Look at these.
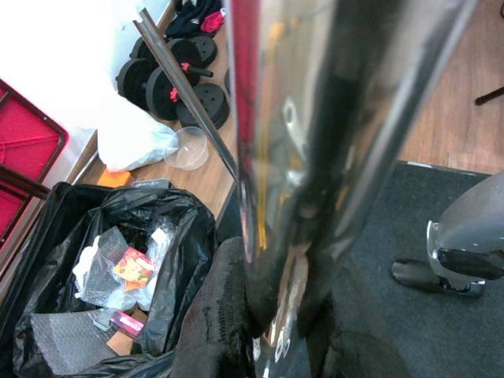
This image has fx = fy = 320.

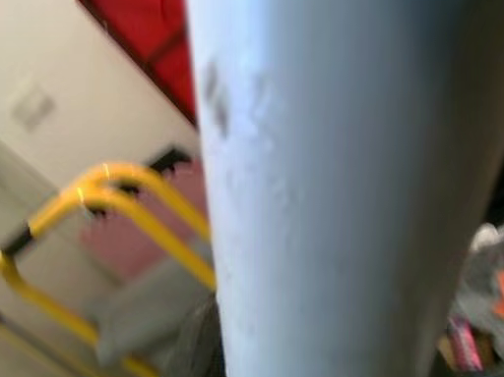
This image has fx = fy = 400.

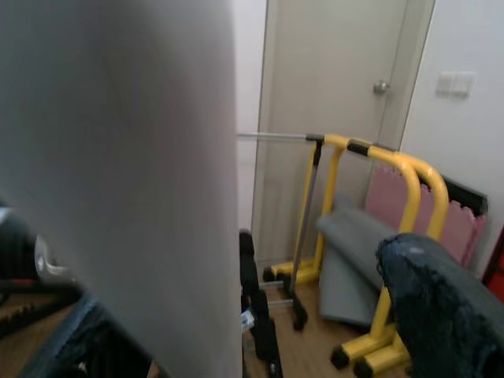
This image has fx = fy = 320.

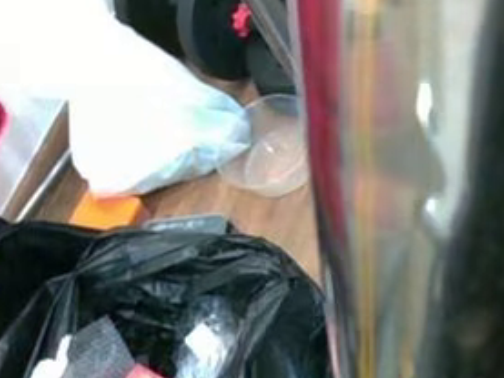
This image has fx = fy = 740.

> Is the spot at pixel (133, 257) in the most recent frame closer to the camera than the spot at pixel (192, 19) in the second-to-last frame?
no
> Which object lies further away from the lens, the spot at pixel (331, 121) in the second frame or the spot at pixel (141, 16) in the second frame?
the spot at pixel (141, 16) in the second frame
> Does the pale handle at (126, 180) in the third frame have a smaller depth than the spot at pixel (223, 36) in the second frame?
no
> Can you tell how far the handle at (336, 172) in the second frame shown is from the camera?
about 47 mm
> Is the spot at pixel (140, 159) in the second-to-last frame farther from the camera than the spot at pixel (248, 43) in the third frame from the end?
yes
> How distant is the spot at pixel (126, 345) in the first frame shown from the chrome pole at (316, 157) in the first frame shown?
about 802 mm
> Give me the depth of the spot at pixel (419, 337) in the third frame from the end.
about 64 mm
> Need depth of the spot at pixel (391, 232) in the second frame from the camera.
about 51 mm
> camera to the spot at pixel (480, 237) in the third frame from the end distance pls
about 673 mm
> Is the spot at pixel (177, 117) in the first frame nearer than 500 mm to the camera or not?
no
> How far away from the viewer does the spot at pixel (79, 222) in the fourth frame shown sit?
about 1186 mm
